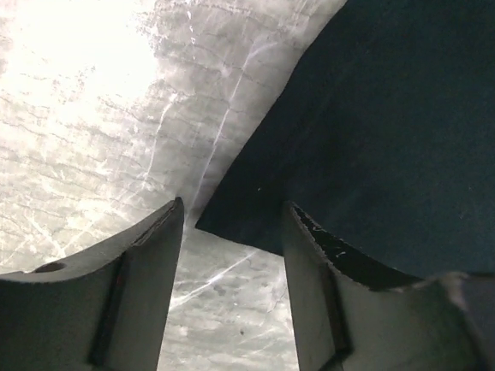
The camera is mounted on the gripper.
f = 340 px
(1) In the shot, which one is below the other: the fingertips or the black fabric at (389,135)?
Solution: the fingertips
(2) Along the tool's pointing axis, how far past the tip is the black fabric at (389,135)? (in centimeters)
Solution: 1.7 cm
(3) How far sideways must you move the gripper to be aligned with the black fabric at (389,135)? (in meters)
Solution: 0.065 m to the right
